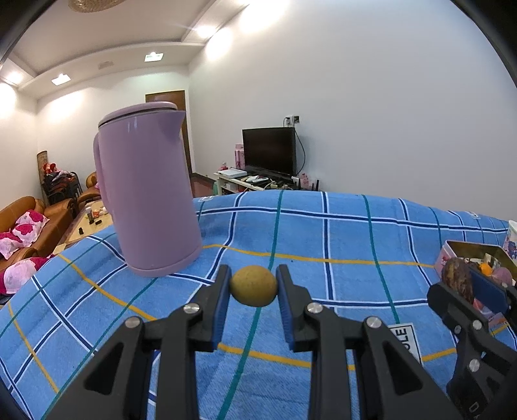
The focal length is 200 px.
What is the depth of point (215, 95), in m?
2.67
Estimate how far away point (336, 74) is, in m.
1.12
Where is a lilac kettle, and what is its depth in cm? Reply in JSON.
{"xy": [149, 194], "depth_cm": 21.6}
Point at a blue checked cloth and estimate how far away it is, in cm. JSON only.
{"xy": [339, 233], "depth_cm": 29.1}
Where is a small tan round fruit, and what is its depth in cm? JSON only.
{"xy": [254, 286], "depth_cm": 10.1}
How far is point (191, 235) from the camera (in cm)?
28.1
